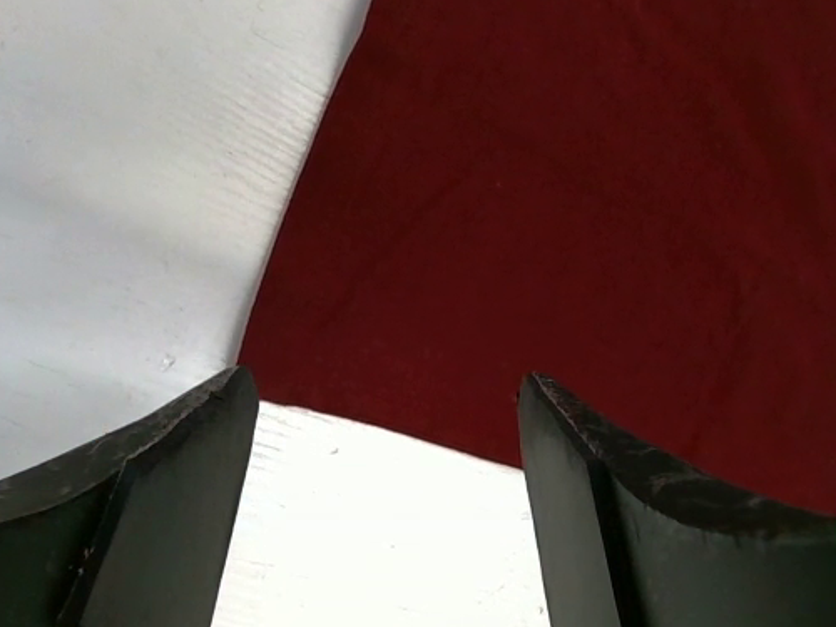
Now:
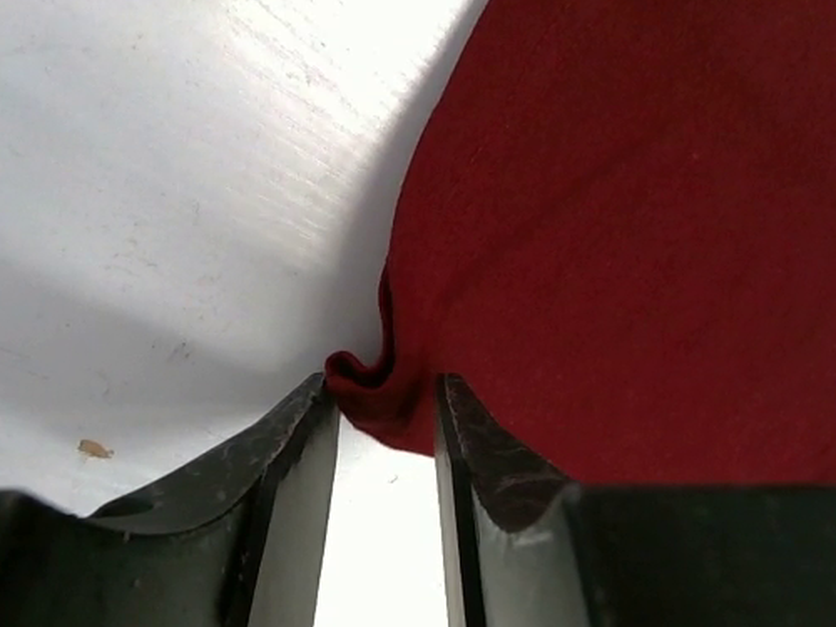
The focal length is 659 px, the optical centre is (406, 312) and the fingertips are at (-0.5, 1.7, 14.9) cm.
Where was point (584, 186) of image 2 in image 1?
[420, 215]
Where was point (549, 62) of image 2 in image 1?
[375, 139]
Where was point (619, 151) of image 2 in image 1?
[439, 188]
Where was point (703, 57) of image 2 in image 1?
[480, 122]
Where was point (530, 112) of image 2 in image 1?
[368, 172]
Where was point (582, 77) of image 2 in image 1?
[399, 145]
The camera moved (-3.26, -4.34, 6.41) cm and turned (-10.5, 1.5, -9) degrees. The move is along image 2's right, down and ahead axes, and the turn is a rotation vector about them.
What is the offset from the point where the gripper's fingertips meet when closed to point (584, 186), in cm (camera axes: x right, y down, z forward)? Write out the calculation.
Match in image 1: (420, 215)
Lens distortion: small
With the camera's turn undone = (420, 215) rotated by (10.5, -1.5, 9) degrees = (428, 90)
Parallax in x = 428 − 584 = -156 px
Pixels from centre = 428 − 406 = 22 px
Depth = (focal length × move right − pixels from centre × move ahead) / parallax = (659 × (-3.26) − 22 × 6.41) / (-156) = (-2148.34 − 141.02) / (-156) = -2289.36 / (-156) = 14.7 cm
Right of the camera = (x − centre x) × depth / focal length = (584 − 406) × 14.7 / 659 = 4.0 cm
Down from the camera = (y − centre y) × depth / focal length = (186 − 312) × 14.7 / 659 = -2.8 cm
Offset = (right, down, depth) − fingertips = (4.0, -2.8, 14.7) − (-0.5, 1.7, 14.9) = (4.5, -4.5, -0.2) cm
Between the fingers? no
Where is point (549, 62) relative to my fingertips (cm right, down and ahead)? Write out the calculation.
Match in image 1: (375, 139)
Lens distortion: small
With the camera's turn undone = (375, 139) rotated by (10.5, -1.5, 9) degrees = (394, -2)
Parallax in x = 394 − 549 = -155 px
Pixels from centre = 394 − 406 = -12 px
Depth = (focal length × move right − pixels from centre × move ahead) / parallax = (659 × (-3.26) − (-12) × 6.41) / (-155) = (-2148.34 − (-76.92)) / (-155) = -2071.42 / (-155) = 13.4 cm
Right of the camera = (x − centre x) × depth / focal length = (549 − 406) × 13.4 / 659 = 2.9 cm
Down from the camera = (y − centre y) × depth / focal length = (62 − 312) × 13.4 / 659 = -5.1 cm
Offset = (right, down, depth) − fingertips = (2.9, -5.1, 13.4) − (-0.5, 1.7, 14.9) = (3.4, -6.8, -1.5) cm
Between the fingers? no
